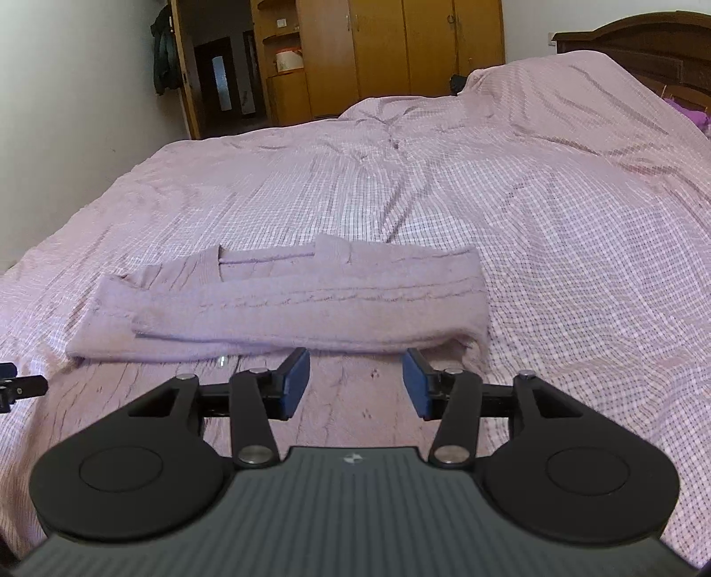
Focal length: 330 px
Q1. Could you estimate how far the collar at (267,260) is from the camera? Roughly is fine.
A1. Approx. 0.51 meters

Q2. Could you estimate how far point (557,364) is from the camera? Roughly is fine.
A2. Approx. 0.30 meters

Q3. Could you estimate how far point (260,22) is from the camera? Roughly is fine.
A3. Approx. 2.53 meters

Q4. Could you estimate how far point (364,116) is from the camera? Roughly is fine.
A4. Approx. 1.33 meters

Q5. Could you estimate how far point (175,280) is from the camera? Roughly is fine.
A5. Approx. 0.49 meters

